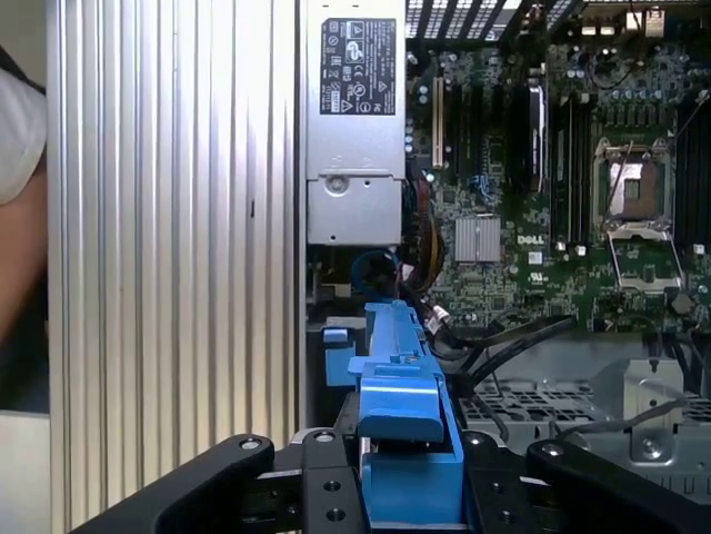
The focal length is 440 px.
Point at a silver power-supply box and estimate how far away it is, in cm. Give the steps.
Location: (352, 121)
Edge pixels: (307, 122), (404, 122)
Size in the image = 404 - 307 = 97 px
Real size ≈ 6.4 cm
Depth = focal length × real size / size in the image = 440 × 6.4 / 97 = 29.0 cm
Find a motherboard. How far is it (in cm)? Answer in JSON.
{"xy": [556, 223], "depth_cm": 42.2}
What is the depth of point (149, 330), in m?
0.458
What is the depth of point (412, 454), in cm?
10.8
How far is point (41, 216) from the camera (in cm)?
57.2
